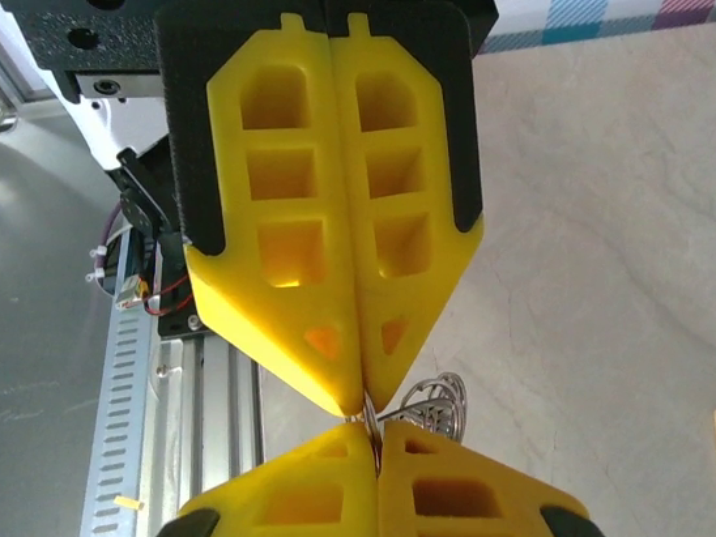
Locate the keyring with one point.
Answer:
(434, 404)

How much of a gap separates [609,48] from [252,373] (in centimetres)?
62.2

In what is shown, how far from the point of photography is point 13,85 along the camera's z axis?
2.168ft

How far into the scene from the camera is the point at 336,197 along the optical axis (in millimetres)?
81

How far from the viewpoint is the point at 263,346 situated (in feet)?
0.278

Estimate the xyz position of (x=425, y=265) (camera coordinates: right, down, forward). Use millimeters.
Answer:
(12, 0, 88)

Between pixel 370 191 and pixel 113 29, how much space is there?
0.060 meters

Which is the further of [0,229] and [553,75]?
[553,75]

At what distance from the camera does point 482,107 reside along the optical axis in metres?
0.622

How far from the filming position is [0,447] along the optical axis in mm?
420

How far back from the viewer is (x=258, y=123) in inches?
3.25

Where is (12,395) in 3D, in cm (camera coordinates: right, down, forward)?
(-29.7, 10.9, 44.5)

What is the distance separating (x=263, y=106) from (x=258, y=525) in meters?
0.060

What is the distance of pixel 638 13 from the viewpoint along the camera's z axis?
735mm

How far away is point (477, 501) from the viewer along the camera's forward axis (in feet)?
0.234

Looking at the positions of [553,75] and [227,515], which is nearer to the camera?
[227,515]

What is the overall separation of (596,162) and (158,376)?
49.7 centimetres

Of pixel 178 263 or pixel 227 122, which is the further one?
pixel 178 263
